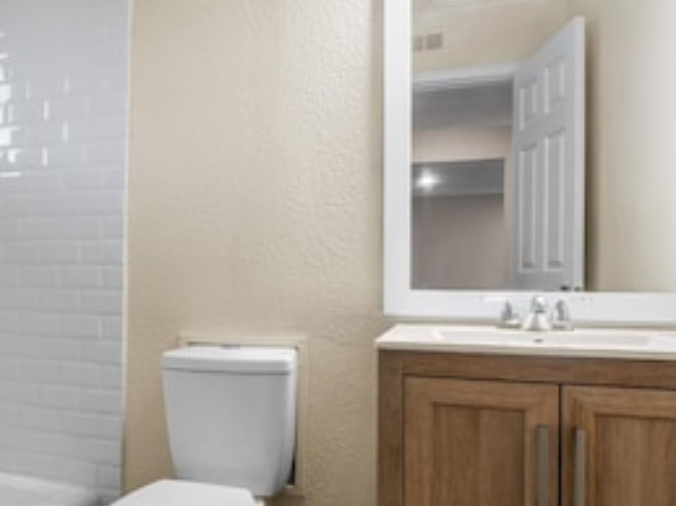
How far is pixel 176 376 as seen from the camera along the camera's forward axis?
1.93 meters

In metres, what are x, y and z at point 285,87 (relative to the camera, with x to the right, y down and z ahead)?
(-0.17, -0.48, 2.11)

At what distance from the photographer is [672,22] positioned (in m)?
1.99

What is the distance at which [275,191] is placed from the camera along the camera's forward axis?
6.91ft

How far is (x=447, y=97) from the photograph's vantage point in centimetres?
204

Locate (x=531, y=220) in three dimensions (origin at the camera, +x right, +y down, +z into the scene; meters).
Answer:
(0.46, -0.08, 2.01)

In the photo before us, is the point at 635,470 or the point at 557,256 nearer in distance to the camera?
the point at 635,470

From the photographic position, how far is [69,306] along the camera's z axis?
7.26 ft

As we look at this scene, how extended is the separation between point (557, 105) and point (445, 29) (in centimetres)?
34

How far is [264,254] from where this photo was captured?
2.10 m

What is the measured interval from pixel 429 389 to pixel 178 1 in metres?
1.40

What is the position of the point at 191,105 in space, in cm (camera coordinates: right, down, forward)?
(-46, -45, 216)

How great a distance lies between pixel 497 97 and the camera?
2.03 meters

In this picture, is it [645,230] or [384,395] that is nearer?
[384,395]

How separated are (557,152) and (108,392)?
4.74 ft

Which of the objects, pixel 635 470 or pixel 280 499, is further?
pixel 280 499

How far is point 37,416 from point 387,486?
128cm

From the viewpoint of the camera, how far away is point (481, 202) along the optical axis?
2.03 meters

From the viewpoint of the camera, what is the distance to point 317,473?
2055 millimetres

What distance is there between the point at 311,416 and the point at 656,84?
3.90ft

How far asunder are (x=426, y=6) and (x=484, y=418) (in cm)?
111
